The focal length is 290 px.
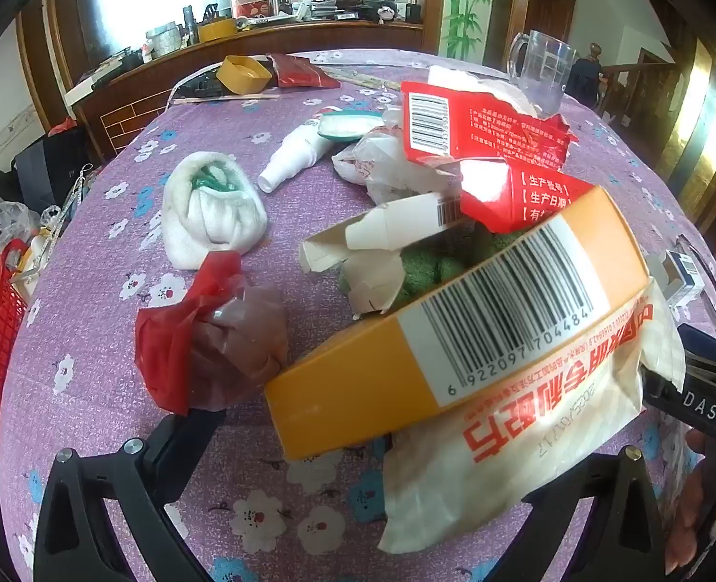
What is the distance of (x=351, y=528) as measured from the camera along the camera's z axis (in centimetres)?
8.2

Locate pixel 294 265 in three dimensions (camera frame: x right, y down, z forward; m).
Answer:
(-0.033, -0.013, 0.148)

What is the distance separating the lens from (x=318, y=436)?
0.254 ft

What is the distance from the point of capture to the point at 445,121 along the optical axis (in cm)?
10.1

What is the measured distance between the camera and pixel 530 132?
100 millimetres

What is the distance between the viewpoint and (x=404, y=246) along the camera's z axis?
85 mm

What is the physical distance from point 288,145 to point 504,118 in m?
0.140

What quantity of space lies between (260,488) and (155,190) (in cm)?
23.5

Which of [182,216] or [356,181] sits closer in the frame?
[182,216]

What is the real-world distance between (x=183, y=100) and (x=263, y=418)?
468 millimetres

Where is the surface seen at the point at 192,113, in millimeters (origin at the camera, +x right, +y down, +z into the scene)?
(-221, -243, 292)

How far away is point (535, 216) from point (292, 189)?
154mm

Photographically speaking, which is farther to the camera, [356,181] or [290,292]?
[356,181]

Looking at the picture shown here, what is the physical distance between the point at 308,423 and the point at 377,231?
59 millimetres

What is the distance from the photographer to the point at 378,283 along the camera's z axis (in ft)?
0.298

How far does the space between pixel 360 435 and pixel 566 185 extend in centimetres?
10.3

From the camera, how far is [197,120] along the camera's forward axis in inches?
10.82

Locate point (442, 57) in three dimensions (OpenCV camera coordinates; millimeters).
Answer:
(186, -502, 457)

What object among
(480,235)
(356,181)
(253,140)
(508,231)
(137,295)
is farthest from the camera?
(253,140)

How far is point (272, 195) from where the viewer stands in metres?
0.181

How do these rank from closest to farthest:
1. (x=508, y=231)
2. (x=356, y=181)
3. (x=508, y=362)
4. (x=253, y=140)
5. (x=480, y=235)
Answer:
1. (x=508, y=362)
2. (x=508, y=231)
3. (x=480, y=235)
4. (x=356, y=181)
5. (x=253, y=140)

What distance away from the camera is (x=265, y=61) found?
34.1 centimetres
